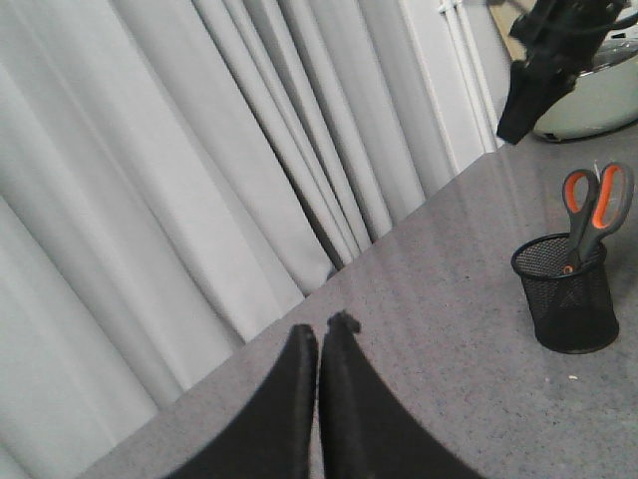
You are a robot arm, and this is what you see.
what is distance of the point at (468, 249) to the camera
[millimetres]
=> 773 millimetres
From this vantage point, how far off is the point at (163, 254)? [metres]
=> 0.69 metres
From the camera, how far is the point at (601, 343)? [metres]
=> 0.49 metres
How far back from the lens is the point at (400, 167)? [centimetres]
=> 101 centimetres
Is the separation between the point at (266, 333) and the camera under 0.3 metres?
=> no
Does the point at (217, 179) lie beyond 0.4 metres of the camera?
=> yes
